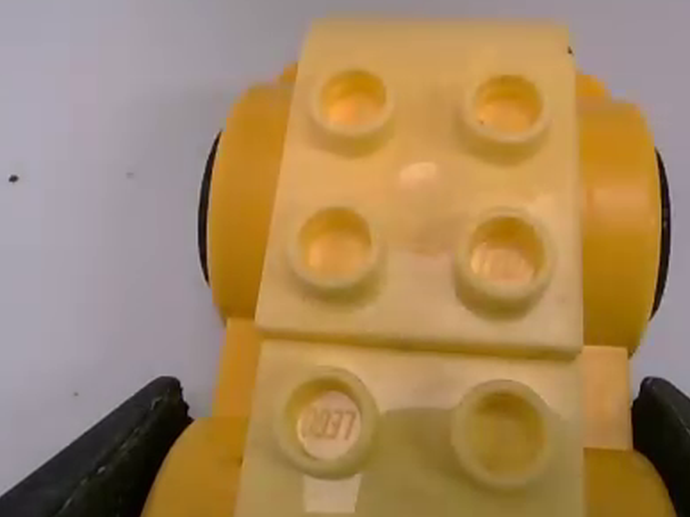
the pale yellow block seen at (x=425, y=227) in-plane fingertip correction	right by 0.2 centimeters, up by 3.6 centimeters
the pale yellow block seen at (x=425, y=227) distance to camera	7.1 centimeters
